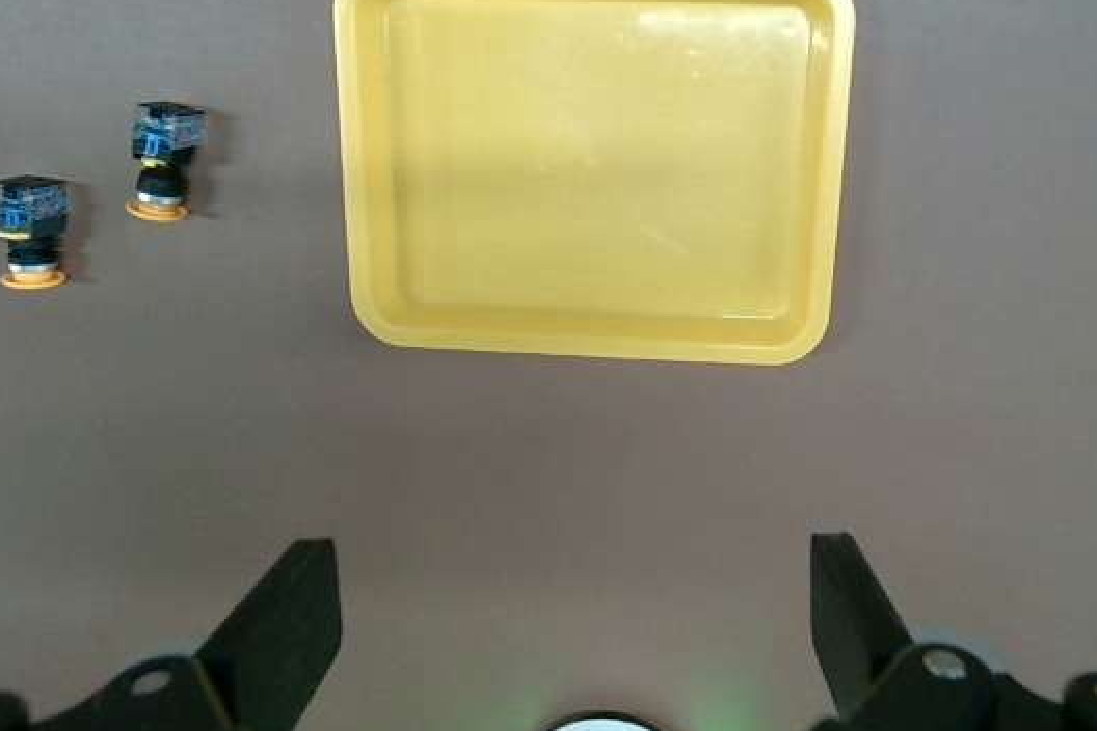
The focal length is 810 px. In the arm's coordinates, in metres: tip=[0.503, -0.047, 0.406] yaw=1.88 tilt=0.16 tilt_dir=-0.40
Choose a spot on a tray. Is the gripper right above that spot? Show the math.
Tray: pixel (593, 148)
Going straight down, the gripper lands at: (668, 203)
Error right in the image: about -0.052 m
Error up in the image: about 0.039 m
Image right, in the arm's axes = (cos(yaw), sin(yaw)) = (cos(1.88), sin(1.88)) = (-0.304, 0.953)
Image up, in the arm's axes = (-sin(yaw), cos(yaw)) = (-0.953, -0.304)
Move = error right * image right + error up * image up = -0.052 * (-0.304, 0.953) + 0.039 * (-0.953, -0.304) = (-0.021, -0.061) m
Target = tip + move = (0.503, -0.047) + (-0.021, -0.061) = (0.482, -0.108) m
Distance to move = sqrt((-0.021)^2 + (-0.061)^2) = 0.065 m
Lined up (within 0.02 m)? 0.065 >= 0.02, so no
